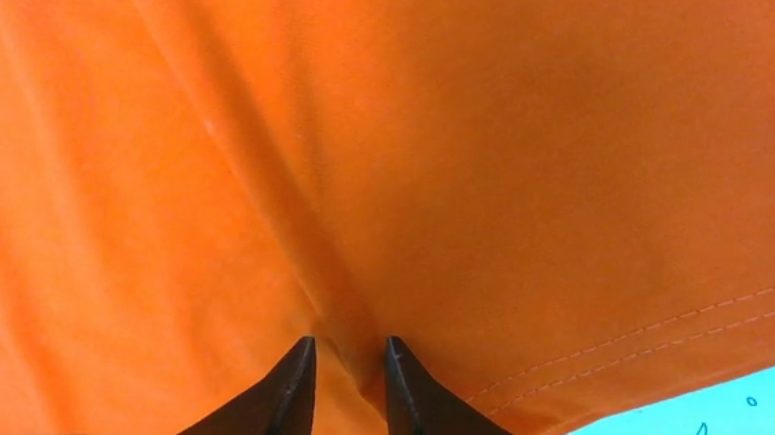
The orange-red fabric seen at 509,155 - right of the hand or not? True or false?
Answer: true
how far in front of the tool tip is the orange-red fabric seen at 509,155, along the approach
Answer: approx. 0.7 in
